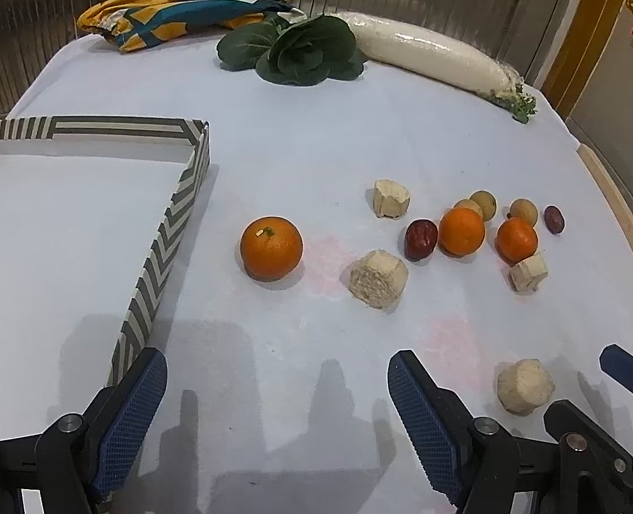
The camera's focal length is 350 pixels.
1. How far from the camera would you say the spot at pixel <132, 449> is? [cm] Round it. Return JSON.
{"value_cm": 8}
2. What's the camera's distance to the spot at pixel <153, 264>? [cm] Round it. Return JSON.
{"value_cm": 14}
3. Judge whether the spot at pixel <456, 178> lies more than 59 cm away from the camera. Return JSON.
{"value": false}
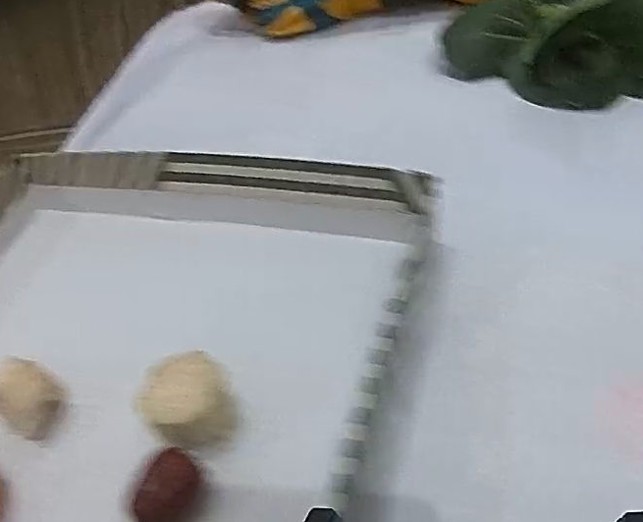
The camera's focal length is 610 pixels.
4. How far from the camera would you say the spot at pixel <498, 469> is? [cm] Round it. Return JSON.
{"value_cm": 17}
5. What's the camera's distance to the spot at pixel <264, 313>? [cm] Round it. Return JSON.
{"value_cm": 24}
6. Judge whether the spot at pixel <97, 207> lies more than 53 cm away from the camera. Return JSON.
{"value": false}
